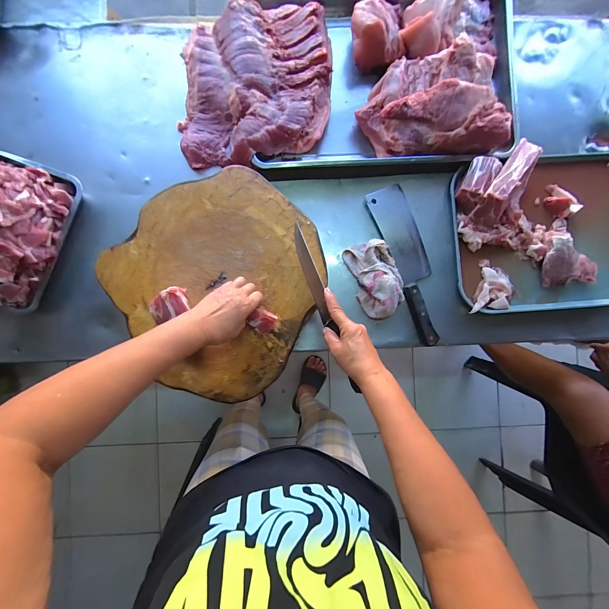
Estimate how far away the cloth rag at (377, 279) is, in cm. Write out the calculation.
Endpoints: (361, 243), (389, 317)
Actual size ≈ 17.1 cm
Apparent size = sqrt((389 - 361)^2 + (317 - 243)^2) = 79 px
Focal length ≈ 270 px
Depth = focal length * actual size / apparent size = 270 * 17.1 / 79 = 58.4 cm
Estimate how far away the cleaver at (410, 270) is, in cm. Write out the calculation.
Endpoints: (379, 189), (439, 341)
Actual size ≈ 35.9 cm
Apparent size = sqrt((439 - 379)^2 + (341 - 189)^2) = 163 px
Depth = focal length * actual size / apparent size = 270 * 35.9 / 163 = 59.5 cm
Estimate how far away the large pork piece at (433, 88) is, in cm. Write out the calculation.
Endpoints: (355, 117), (512, 117)
Actual size ≈ 33.6 cm
Apparent size = 512 - 355 = 157 px
Depth = focal length * actual size / apparent size = 270 * 33.6 / 157 = 57.8 cm
